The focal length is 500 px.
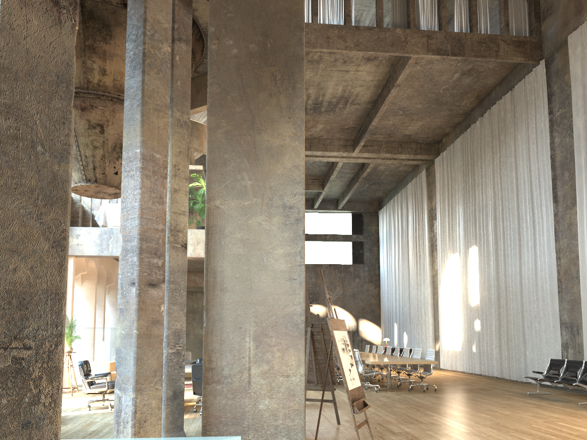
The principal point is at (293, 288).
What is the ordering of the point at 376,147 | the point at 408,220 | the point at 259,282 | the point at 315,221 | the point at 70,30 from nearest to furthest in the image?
the point at 70,30, the point at 259,282, the point at 376,147, the point at 408,220, the point at 315,221

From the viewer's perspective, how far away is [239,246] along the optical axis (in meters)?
5.49

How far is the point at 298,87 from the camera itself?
5.73m

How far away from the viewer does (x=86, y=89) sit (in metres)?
7.32

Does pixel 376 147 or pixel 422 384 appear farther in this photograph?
pixel 376 147

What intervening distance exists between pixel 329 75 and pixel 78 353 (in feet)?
36.4

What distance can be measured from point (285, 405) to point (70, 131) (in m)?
3.92

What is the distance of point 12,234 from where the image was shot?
72.7 inches

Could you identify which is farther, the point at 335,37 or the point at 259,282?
the point at 335,37

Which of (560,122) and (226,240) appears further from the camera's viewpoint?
(560,122)

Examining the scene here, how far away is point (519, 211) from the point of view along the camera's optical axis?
14548 mm

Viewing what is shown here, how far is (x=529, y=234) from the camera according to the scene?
13923 mm

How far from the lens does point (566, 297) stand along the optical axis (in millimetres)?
12627

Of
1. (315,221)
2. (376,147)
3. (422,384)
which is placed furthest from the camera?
(315,221)

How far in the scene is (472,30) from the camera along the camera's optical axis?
13661 mm

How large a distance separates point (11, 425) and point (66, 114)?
1.22 m

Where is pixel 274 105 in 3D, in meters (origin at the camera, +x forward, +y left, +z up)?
(5.68, 0.22, 2.07)

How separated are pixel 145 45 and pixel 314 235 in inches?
990

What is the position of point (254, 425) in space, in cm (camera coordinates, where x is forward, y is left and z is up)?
(532, 41, -145)

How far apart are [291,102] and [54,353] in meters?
4.53

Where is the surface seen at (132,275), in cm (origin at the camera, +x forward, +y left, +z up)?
(464, 149, 12)

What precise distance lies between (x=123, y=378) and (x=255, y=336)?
1436mm

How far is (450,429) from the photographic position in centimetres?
727
